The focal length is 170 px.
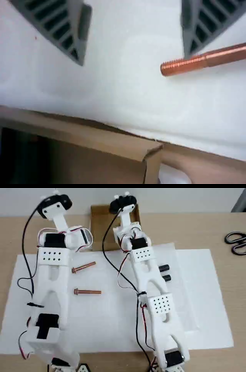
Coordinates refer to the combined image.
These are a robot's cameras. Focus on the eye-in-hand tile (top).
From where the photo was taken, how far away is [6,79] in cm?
19.0

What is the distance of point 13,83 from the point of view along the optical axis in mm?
192

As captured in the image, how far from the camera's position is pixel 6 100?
19.1 centimetres

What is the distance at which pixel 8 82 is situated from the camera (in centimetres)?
19.1

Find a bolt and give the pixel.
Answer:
(184, 65)

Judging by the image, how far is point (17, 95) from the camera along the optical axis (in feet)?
0.63
